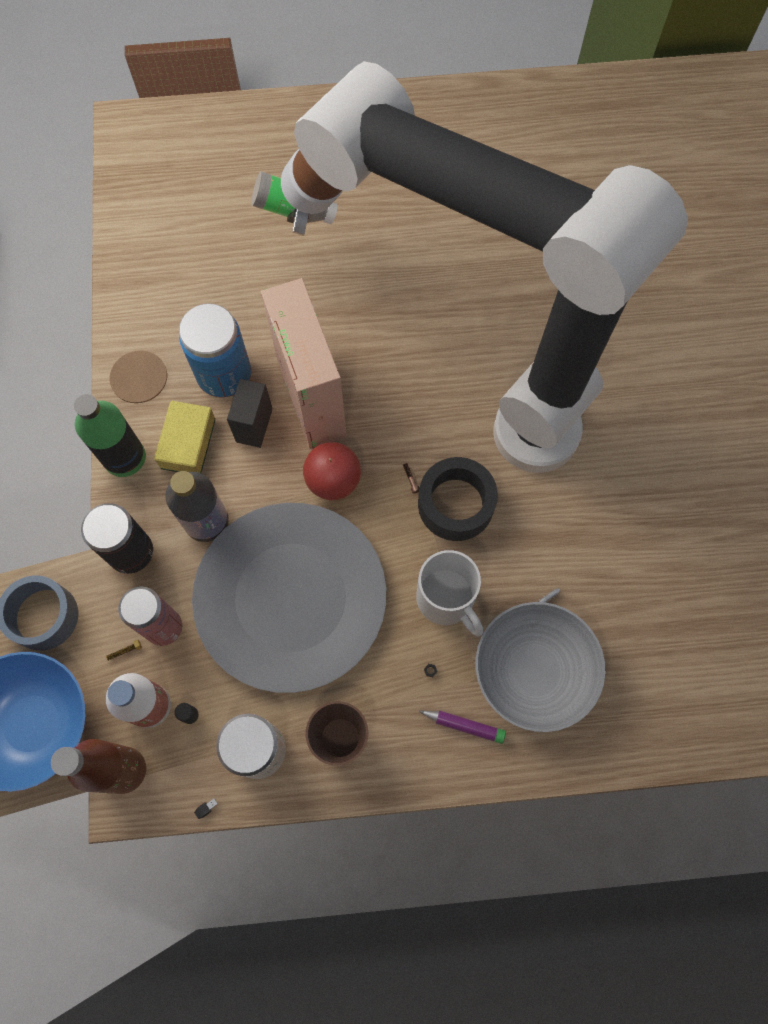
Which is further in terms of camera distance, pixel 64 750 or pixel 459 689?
pixel 459 689

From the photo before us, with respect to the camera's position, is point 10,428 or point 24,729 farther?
point 10,428

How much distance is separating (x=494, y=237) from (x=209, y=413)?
538 mm

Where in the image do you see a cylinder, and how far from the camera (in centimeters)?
(186, 713), 118.2 centimeters

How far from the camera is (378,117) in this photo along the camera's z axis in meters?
0.999

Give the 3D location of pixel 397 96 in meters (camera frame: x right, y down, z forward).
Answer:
(0.015, -0.466, 1.022)

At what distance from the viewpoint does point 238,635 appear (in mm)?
1249

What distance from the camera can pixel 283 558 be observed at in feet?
4.221

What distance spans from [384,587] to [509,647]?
0.621 feet

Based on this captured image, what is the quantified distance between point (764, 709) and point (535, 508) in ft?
1.339

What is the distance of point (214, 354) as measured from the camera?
49.02 inches

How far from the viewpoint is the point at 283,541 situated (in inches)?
50.90

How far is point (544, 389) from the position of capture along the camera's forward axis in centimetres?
114.3

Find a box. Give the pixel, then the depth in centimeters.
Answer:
[250, 413], 126.9 centimeters

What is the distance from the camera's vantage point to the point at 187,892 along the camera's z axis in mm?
1836

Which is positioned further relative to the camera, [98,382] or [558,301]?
[98,382]

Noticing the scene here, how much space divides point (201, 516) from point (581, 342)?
1.746 feet

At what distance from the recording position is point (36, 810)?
1886 mm

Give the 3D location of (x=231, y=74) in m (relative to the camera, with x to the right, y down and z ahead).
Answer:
(-0.383, -1.100, 2.292)
